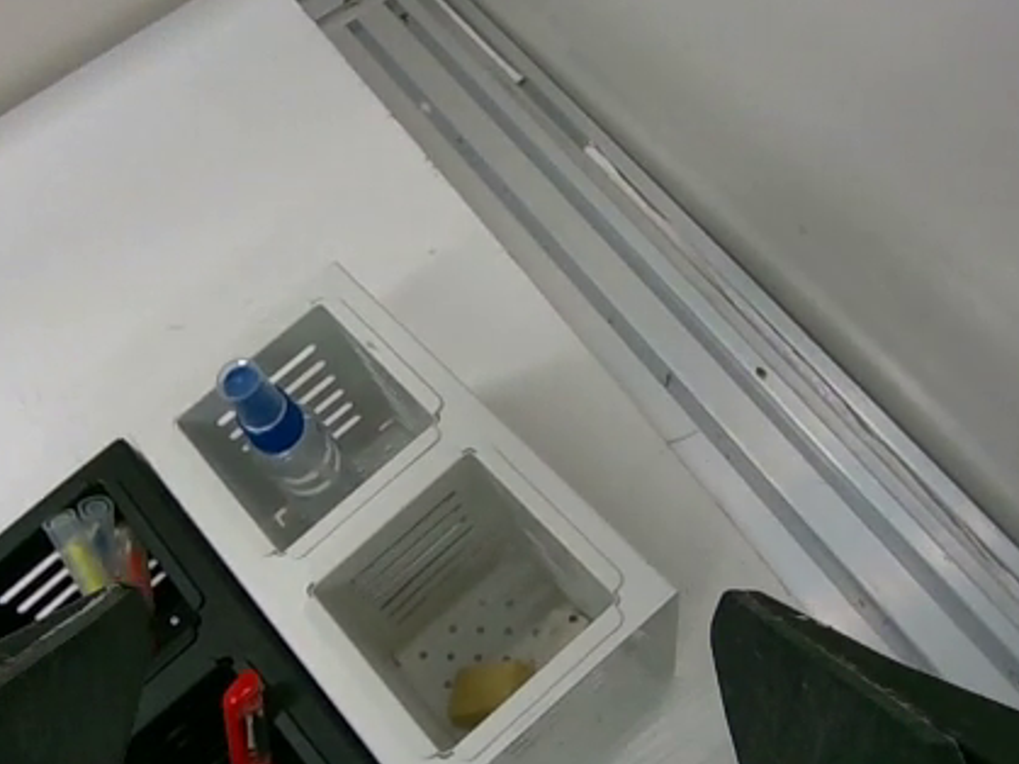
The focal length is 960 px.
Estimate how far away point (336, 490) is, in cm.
40.4
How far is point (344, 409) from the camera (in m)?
0.435
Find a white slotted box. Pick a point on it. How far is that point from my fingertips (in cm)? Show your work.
Where the fingertips would meet: at (424, 609), depth: about 14.9 cm
White slotted box: at (458, 558), depth: about 39.3 cm
Forward = object depth - fingertip depth = 39.3 - 14.9 = 24.4 cm
Right of the fingertips: about 1.4 cm
Down from the fingertips: about 1.3 cm
Distance = sqrt(forward^2 + right^2 + down^2) = sqrt(24.4^2 + 1.4^2 + 1.3^2) = 24.5 cm
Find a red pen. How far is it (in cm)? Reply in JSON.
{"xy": [246, 723], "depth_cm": 30.7}
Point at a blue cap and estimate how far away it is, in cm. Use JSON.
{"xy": [268, 417], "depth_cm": 35.1}
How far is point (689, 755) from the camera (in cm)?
40.3
